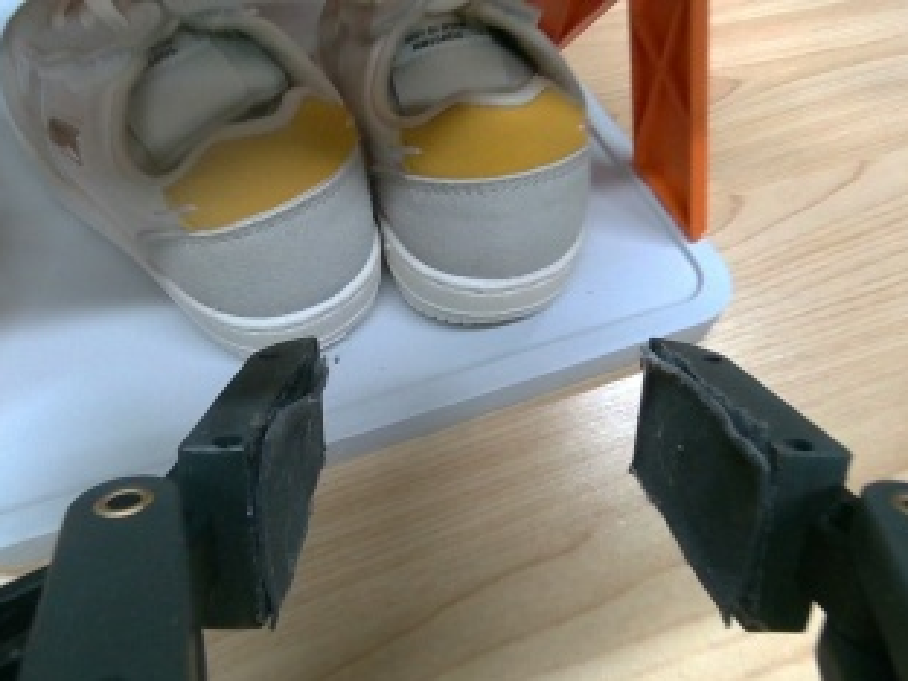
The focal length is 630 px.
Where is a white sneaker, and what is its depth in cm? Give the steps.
Pixel: (455, 80)
Endpoints: (374, 175), (584, 105)
Apparent size = sqrt((584 - 374)^2 + (175 - 105)^2) = 221 px
Real size: about 5.5 cm
Depth = focal length * real size / apparent size = 630 * 5.5 / 221 = 15.7 cm
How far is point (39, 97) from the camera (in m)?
0.177
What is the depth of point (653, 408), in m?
0.101
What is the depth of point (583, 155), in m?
0.159
